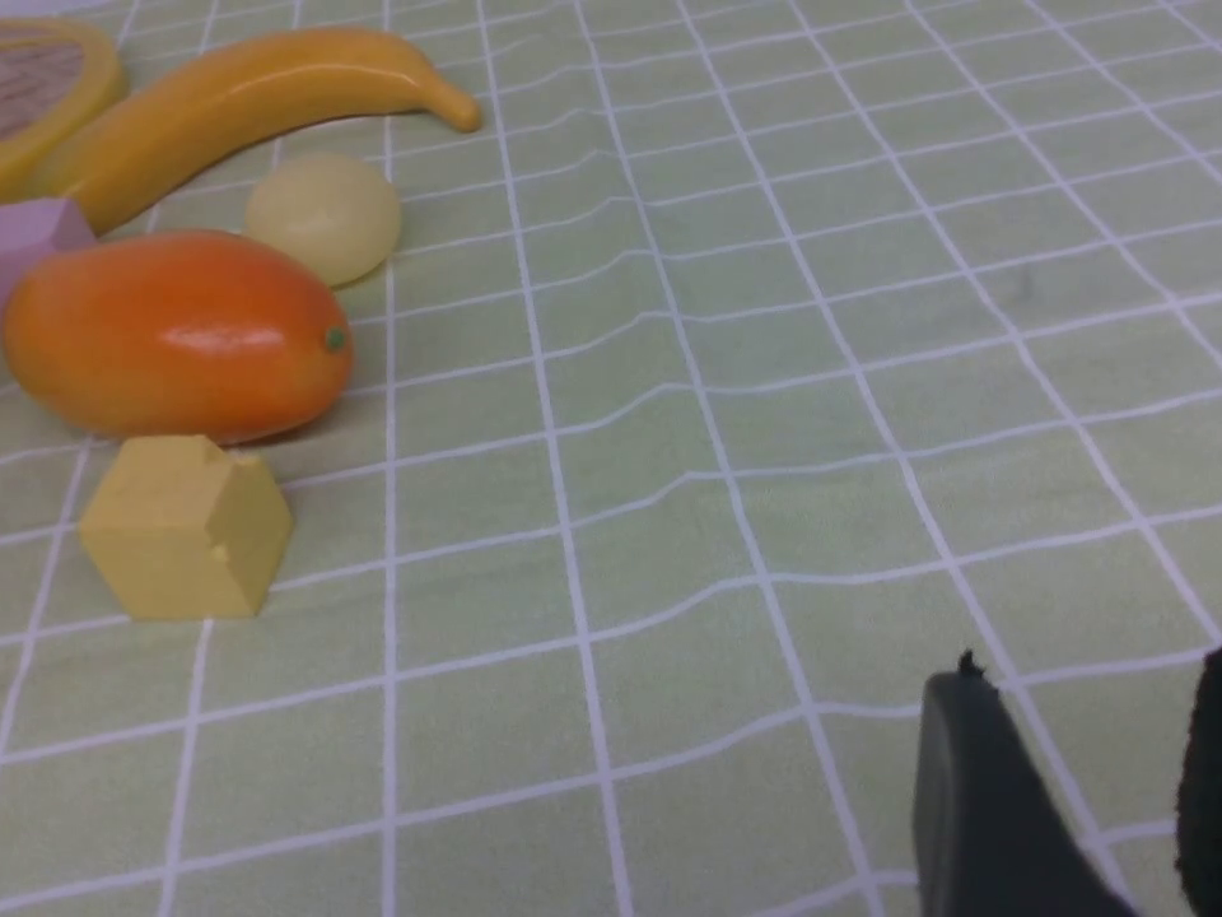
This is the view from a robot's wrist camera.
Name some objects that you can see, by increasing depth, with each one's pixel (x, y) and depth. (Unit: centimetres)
- yellow block: [178, 527]; 28.7 cm
- orange papaya: [224, 338]; 32.7 cm
- pale yellow ball: [337, 215]; 40.8 cm
- yellow banana: [219, 103]; 48.8 cm

